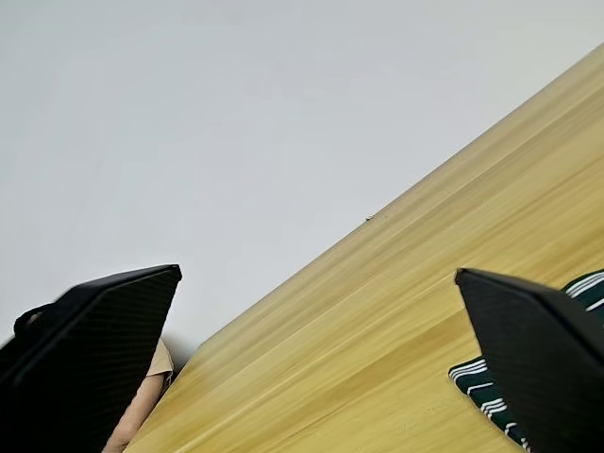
I need to know: is the surface at [253, 389] nearer the camera than the striped T-shirt at [481, 387] is? (Y/N) N
Is the plain pale wall at [235, 114] nearer than 50 cm to the camera or not? (Y/N) N
Which of the surface at [300, 225] and the surface at [417, 411] is at the greater distance from the camera? surface at [300, 225]
Tell me the distance between the plain pale wall at [235, 114] and the striped T-shirt at [481, 387]. (in cm) Leave out the unit. 69.4
Out of the surface at [251, 30] and the surface at [5, 178], which is closer in? surface at [251, 30]
What is the depth value of the surface at [148, 223] in cm? Leave out the unit. 77.9
Please estimate how far the surface at [251, 30] lies from the surface at [5, 178]. (in cm) Leave out the unit. 76.1
Give me the range from the camera to the surface at [507, 72]. (in cm) Leave out the unit. 61.0
